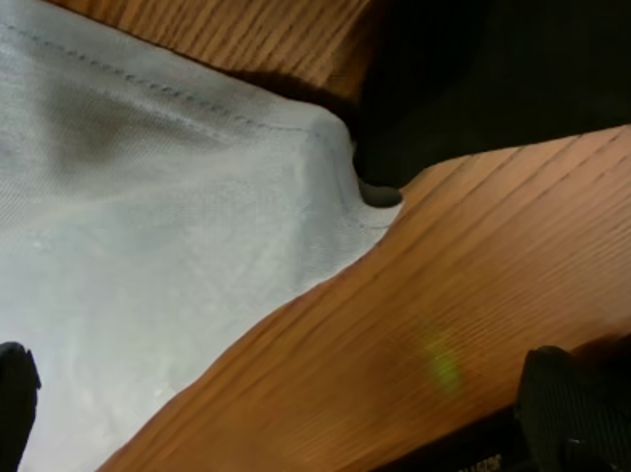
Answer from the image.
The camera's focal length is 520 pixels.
How do I get my jaws over to the grey garment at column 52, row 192? Need all three directions. (in metres) Roughly is fine. Reply in plain English. 0.07 m left, 0.01 m up and 0.06 m forward in the hand's frame.
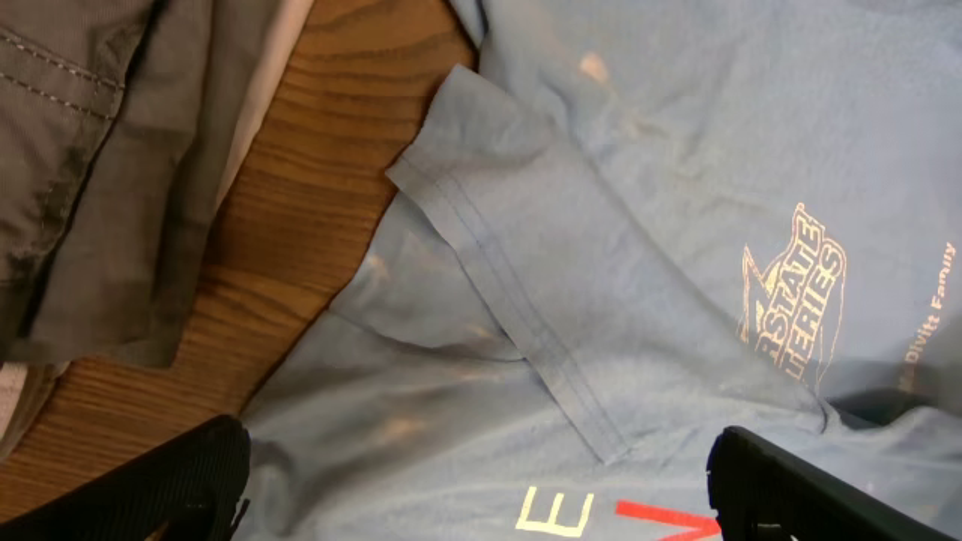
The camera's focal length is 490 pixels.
How do I get my jaws over to the grey garment at column 111, row 298? Need all three directions. (in metres) Roughly is fine. Reply in plain English. 0.10 m left, 0.01 m up and 0.04 m forward in the hand's frame.
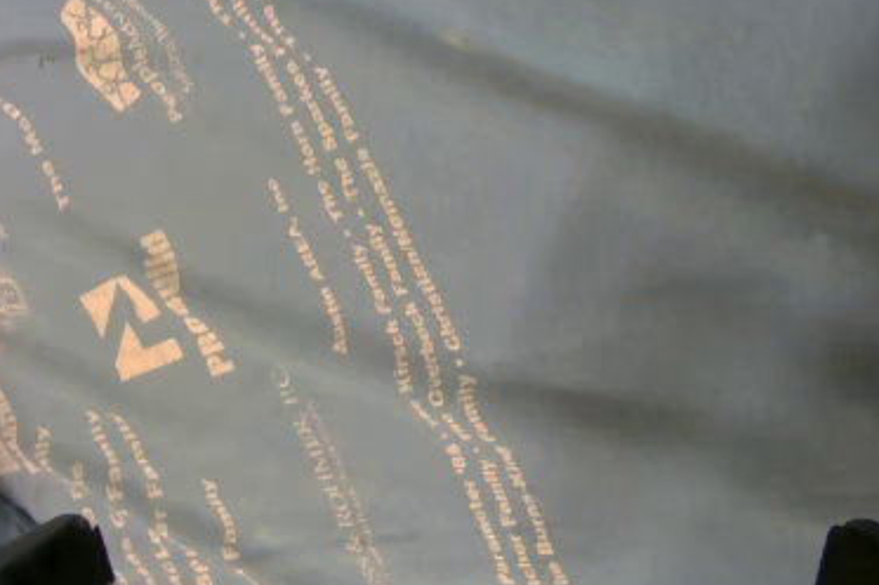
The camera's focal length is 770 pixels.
How do I get my jaws over to the grey garment at column 781, row 104? Need all three directions. (in metres) Roughly is fine. Reply in plain English. 0.06 m right, 0.04 m up and 0.08 m forward in the hand's frame.
